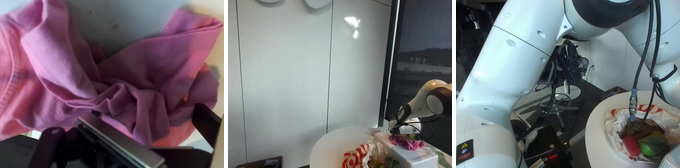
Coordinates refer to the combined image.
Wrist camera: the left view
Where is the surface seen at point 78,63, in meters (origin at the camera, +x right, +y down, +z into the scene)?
(-0.022, -0.013, 0.111)

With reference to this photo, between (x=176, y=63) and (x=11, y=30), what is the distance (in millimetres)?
120

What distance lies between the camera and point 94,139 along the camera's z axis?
3.83 inches

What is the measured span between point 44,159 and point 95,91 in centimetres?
5.6

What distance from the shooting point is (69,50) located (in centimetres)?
10.4

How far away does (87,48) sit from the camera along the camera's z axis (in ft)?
0.407

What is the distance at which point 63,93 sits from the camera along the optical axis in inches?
4.79

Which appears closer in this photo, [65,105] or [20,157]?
[65,105]

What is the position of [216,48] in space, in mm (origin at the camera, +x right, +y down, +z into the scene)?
(88, -30, 142)

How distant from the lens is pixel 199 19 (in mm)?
115

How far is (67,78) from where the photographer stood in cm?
11.0

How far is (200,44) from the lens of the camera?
124mm

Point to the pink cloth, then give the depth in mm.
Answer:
(110, 93), 126 mm

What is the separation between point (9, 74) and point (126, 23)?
0.095 metres

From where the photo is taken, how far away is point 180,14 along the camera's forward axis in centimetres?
11.5

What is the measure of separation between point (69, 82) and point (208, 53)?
104 millimetres

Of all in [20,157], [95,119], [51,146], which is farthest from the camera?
[20,157]

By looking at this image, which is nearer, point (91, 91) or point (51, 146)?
point (51, 146)
